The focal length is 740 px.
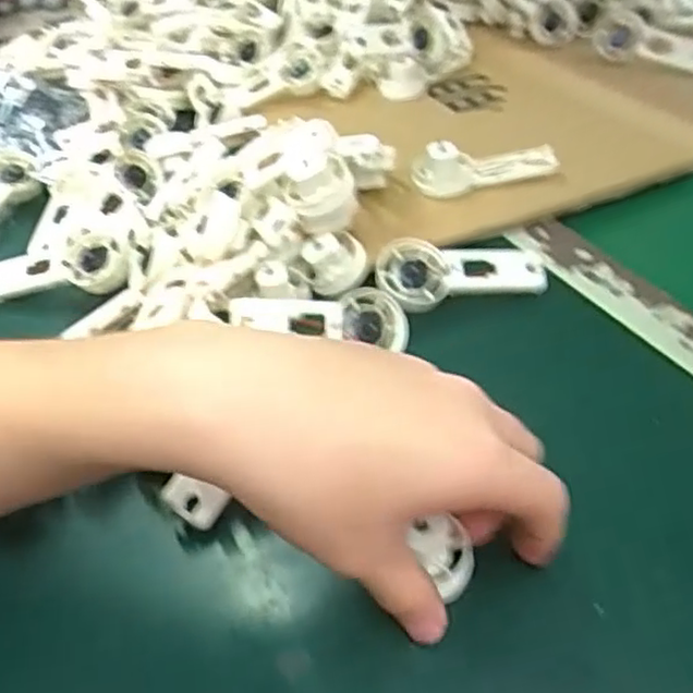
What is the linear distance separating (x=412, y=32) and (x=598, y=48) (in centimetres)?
16.7

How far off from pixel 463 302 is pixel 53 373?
0.241 meters

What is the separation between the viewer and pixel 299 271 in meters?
0.446

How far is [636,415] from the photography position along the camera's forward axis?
0.354m

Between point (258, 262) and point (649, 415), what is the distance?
0.746 ft

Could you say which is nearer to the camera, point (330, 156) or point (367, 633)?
point (367, 633)

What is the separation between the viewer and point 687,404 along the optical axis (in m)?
0.360

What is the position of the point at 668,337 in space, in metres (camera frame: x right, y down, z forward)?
(0.172, -0.005, 0.396)

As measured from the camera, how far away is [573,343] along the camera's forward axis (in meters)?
0.391

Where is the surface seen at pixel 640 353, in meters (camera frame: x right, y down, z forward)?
(0.153, 0.004, 0.387)

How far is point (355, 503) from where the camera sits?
22.9cm

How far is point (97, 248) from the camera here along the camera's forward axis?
18.73 inches

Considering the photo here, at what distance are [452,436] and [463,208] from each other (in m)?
0.281

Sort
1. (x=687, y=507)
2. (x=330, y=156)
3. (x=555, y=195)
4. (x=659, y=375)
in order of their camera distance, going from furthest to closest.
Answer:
(x=555, y=195), (x=330, y=156), (x=659, y=375), (x=687, y=507)

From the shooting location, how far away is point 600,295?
16.86 inches

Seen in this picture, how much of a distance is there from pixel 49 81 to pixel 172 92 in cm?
13.4

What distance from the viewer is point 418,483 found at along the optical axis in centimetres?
23.1

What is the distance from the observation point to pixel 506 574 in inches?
11.76

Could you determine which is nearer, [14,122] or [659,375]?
[659,375]

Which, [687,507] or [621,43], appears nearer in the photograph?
[687,507]

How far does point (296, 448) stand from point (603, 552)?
6.18 inches

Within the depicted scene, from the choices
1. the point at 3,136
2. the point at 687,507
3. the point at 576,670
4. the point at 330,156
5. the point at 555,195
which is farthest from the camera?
the point at 3,136

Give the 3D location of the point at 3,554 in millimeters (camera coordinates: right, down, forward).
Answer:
(-157, 95, 340)
